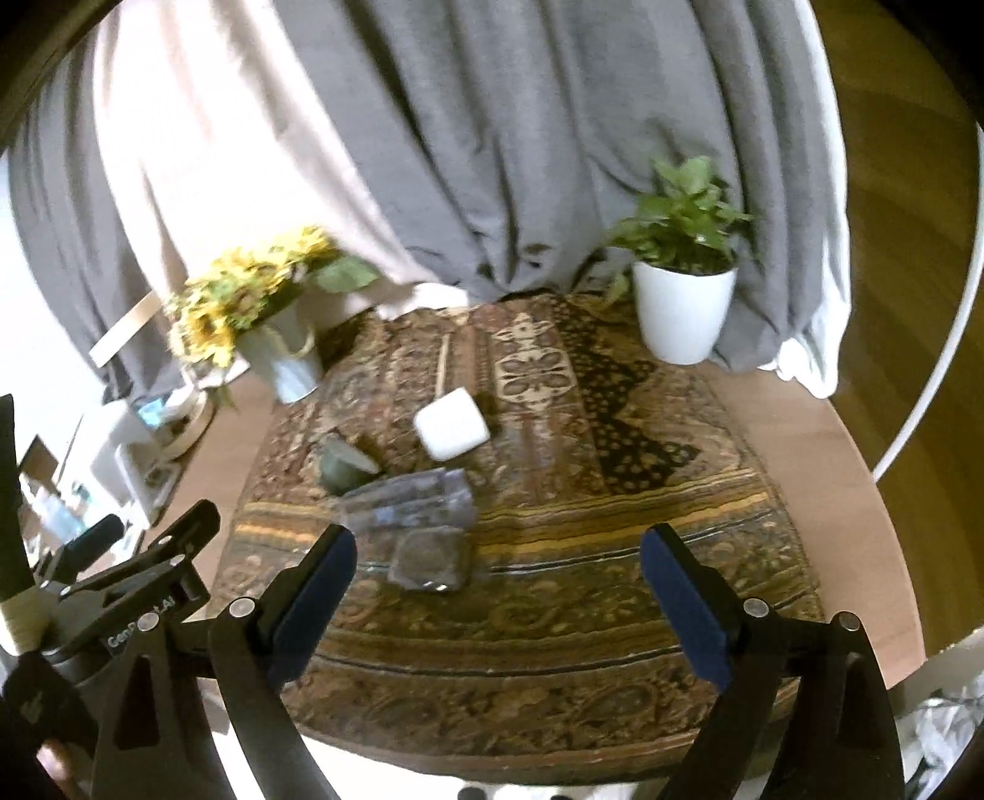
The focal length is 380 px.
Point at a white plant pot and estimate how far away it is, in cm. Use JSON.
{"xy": [681, 312], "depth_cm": 41.4}
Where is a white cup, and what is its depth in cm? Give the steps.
Pixel: (449, 426)
Edge pixels: (422, 441), (479, 411)
Size in pixels = √((479 - 422)² + (441 - 411)²) = 64 px
True size ≈ 7.0 cm
Distance from the camera = focal length × true size / size in pixels = 380 × 7.0 / 64 = 41.6 cm
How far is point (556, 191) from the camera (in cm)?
40.8
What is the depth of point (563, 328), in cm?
58.8
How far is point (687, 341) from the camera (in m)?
0.451
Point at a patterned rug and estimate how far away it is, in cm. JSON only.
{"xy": [551, 671], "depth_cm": 25.7}
